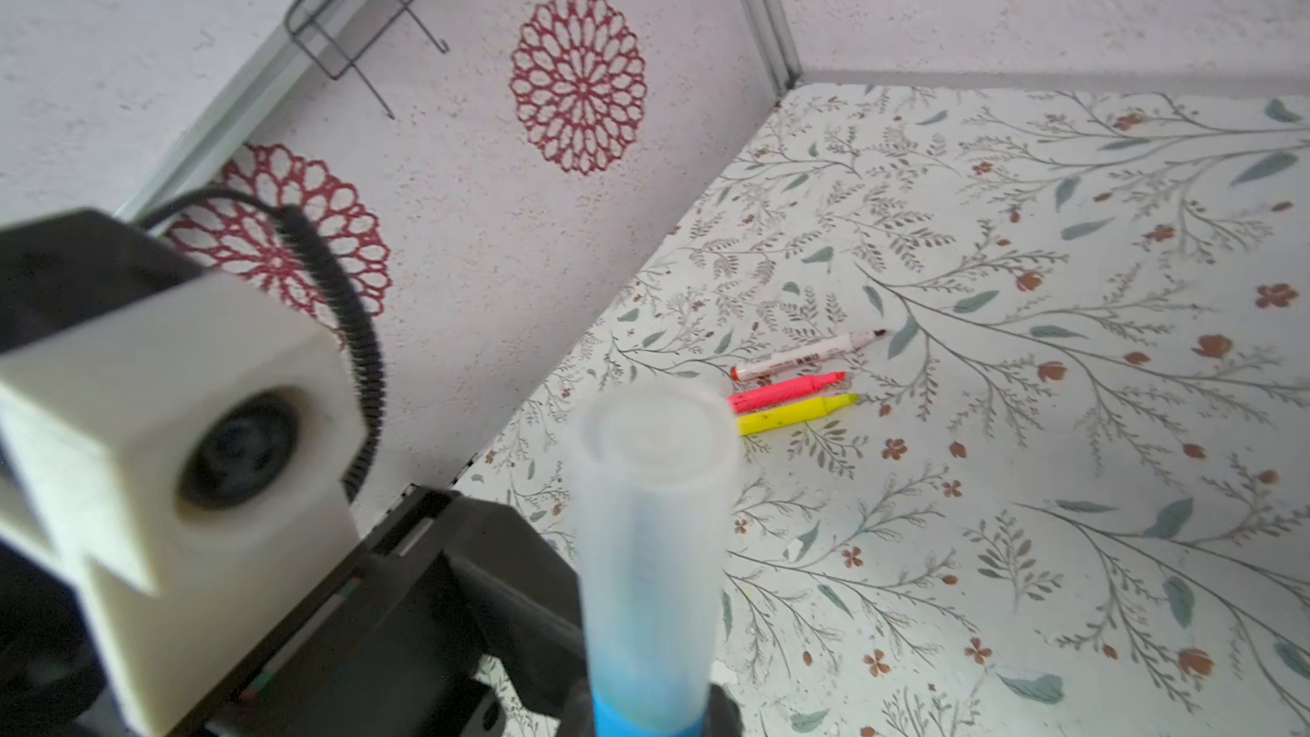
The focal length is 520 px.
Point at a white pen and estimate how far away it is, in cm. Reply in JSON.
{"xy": [841, 345], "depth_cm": 41.8}
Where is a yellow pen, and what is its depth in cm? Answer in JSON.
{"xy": [811, 408], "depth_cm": 40.9}
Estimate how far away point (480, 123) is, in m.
0.559
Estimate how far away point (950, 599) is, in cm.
30.8
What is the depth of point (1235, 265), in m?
0.308
